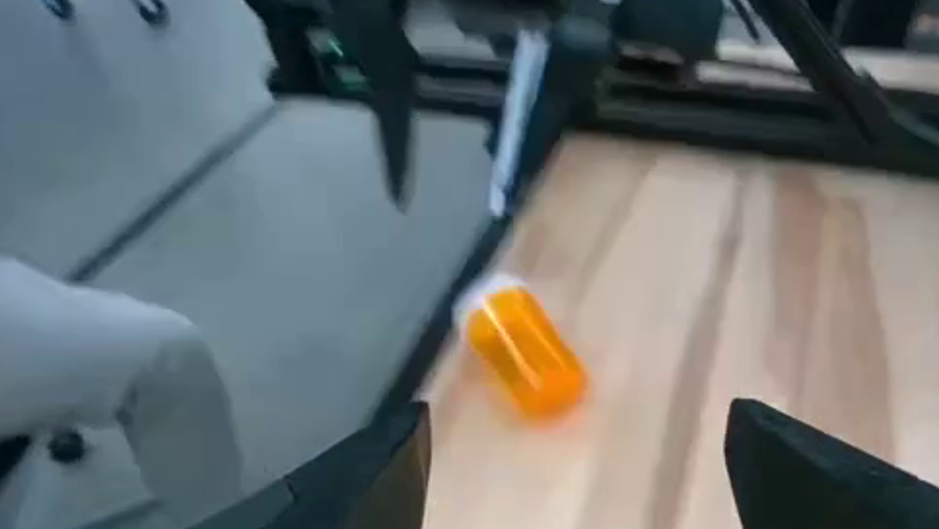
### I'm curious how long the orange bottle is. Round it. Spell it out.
Eight centimetres.

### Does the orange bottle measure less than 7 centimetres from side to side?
Yes.

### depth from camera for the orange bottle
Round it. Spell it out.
Thirty-one centimetres.

